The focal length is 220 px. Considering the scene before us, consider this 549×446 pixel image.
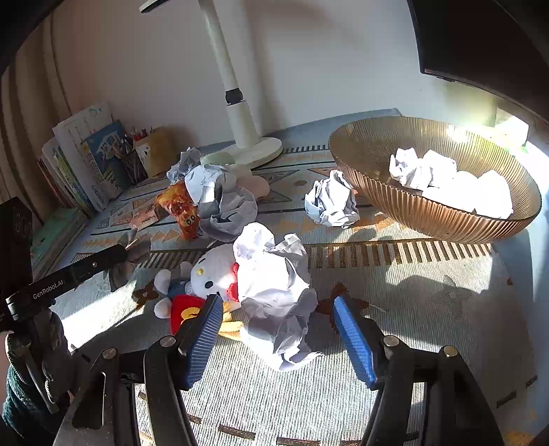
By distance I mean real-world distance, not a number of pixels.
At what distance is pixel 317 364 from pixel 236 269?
8.9cm

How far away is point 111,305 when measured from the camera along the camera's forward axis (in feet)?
0.633

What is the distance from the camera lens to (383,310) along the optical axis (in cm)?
13.5

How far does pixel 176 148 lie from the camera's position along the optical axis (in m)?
0.542

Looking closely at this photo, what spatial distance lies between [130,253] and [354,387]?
231 millimetres

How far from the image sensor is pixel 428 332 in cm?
11.0

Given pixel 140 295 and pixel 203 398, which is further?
pixel 140 295

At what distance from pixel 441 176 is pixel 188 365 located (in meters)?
0.307

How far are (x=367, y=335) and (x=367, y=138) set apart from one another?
0.930ft

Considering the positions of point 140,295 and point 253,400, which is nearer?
point 253,400

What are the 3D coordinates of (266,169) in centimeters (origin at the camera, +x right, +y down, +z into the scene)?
(-1.4, -9.0, 36.0)

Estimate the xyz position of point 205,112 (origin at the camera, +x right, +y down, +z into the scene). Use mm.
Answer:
(-170, -278, 467)

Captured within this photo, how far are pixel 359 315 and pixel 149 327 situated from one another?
0.186 m

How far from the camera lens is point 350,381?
0.103 meters

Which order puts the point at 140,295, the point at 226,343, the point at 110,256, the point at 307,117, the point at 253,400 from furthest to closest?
the point at 307,117, the point at 140,295, the point at 110,256, the point at 226,343, the point at 253,400

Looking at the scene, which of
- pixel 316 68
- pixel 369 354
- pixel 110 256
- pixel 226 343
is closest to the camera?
pixel 369 354

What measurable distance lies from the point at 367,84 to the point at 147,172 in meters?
0.561

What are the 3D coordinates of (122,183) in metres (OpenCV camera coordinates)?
(-0.451, -0.130, 0.522)

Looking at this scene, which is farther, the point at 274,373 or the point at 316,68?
the point at 316,68

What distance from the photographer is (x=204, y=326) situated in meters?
0.084

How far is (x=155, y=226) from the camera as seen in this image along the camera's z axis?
307mm

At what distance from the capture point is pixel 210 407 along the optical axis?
0.336 feet

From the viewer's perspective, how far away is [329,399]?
0.096m
